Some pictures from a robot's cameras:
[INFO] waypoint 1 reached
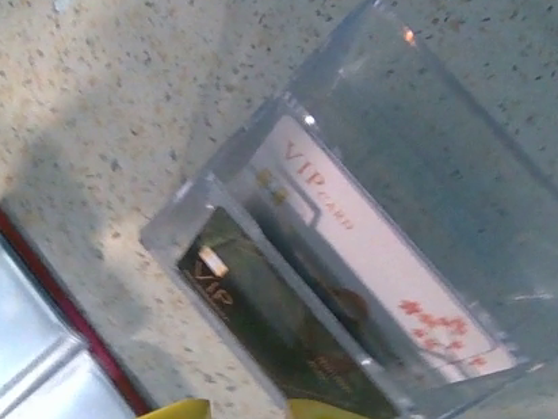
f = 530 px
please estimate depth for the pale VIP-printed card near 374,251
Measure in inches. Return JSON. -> {"answer_in": 6.2}
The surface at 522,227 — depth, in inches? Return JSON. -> {"answer_in": 7.7}
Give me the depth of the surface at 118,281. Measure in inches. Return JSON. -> {"answer_in": 8.7}
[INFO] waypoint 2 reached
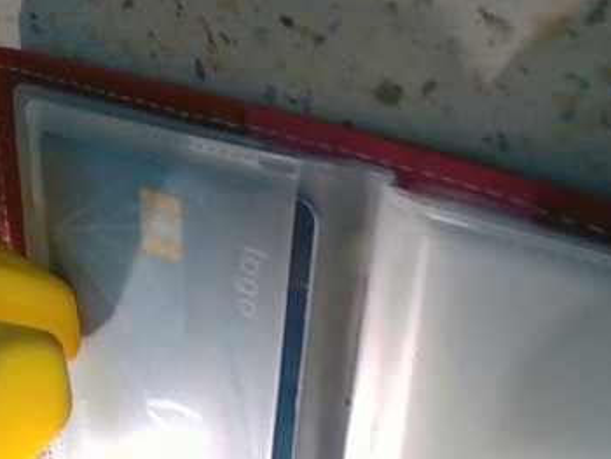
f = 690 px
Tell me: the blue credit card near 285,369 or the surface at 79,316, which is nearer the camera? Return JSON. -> {"answer": "blue credit card near 285,369"}
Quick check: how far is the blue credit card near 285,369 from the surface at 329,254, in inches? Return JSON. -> {"answer_in": 0.9}
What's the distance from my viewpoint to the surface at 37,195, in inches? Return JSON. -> {"answer_in": 4.9}
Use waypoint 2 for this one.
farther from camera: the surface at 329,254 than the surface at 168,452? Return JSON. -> {"answer": false}
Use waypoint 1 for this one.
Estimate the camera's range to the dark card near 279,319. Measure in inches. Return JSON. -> {"answer_in": 6.9}
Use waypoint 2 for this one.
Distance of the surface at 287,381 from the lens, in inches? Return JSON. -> {"answer_in": 4.1}
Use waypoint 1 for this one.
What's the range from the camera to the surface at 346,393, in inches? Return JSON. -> {"answer_in": 6.8}
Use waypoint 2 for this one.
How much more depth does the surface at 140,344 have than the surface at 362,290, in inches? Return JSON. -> {"answer_in": 1.0}
